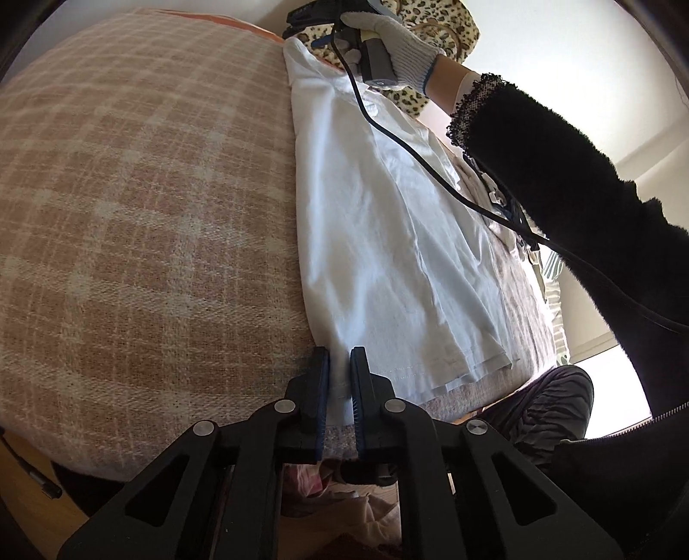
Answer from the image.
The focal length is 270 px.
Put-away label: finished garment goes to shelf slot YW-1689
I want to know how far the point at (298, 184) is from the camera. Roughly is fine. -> ~0.16 m.
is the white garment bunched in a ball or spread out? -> It is spread out mostly flat.
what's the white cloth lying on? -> The white cloth is lying on a brown plaid fabric surface.
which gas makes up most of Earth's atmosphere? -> nitrogen
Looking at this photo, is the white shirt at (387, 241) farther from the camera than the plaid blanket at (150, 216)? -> Yes.
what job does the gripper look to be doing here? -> handling or folding a garment
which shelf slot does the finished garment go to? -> shelf slot YW-1689
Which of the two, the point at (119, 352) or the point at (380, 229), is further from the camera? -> The point at (380, 229).
